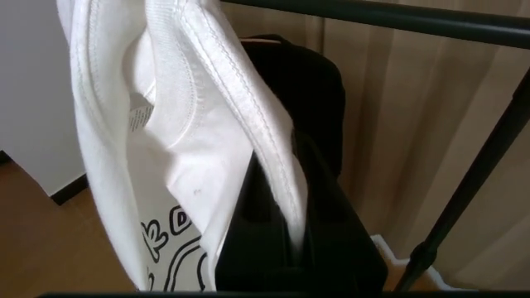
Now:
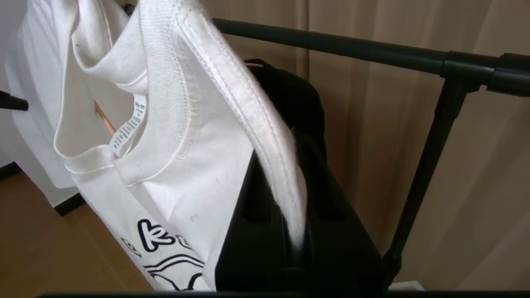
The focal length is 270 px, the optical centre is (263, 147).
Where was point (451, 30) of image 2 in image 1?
out of view
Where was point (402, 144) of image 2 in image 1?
[422, 125]
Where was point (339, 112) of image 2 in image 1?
[352, 91]
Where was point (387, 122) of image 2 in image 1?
[406, 101]
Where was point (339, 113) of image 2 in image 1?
[352, 93]
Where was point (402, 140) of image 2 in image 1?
[421, 120]
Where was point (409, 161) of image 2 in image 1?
[428, 142]
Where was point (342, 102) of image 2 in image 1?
[357, 80]
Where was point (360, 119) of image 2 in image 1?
[376, 99]
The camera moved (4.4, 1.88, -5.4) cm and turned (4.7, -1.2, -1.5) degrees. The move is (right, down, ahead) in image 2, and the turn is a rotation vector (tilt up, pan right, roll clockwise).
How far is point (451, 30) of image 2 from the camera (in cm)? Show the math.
In image 1: out of view, so can't triangulate
Estimated depth ≈ 55.6 cm
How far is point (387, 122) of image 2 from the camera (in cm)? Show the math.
In image 1: (406, 101)
Lens distortion: small
With the camera's turn undone = (406, 101) rotated by (-4.7, 1.2, 1.5) degrees = (413, 127)
Parallax in x = 413 − 387 = 26 px
Pixels from centre = 413 − 263 = 150 px
Depth = (focal length × move right − pixels from centre × move ahead) / parallax = (270 × 4.4 − 150 × (-5.4)) / 26 = (1188 − (-810)) / 26 = 1998 / 26 = 76.8 cm
